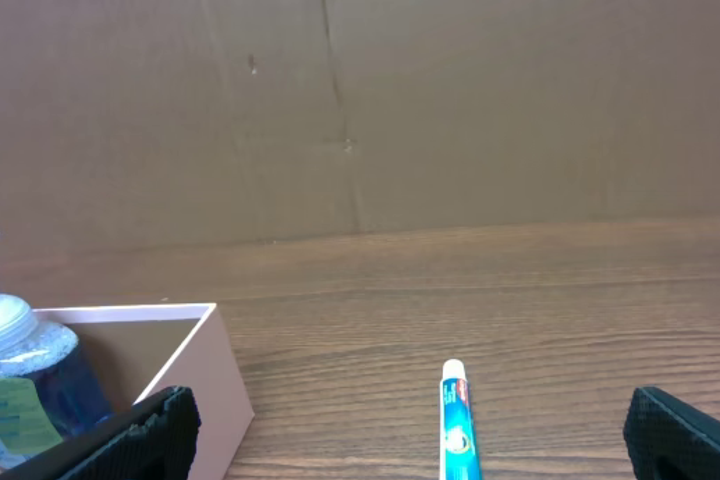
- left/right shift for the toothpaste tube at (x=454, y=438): right by 3.1 cm
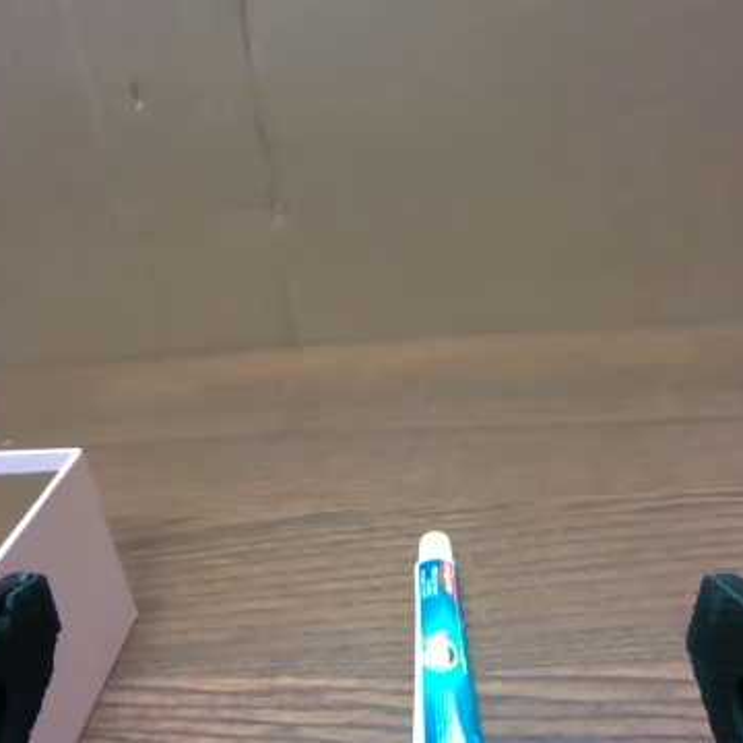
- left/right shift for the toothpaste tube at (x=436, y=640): right by 3.1 cm
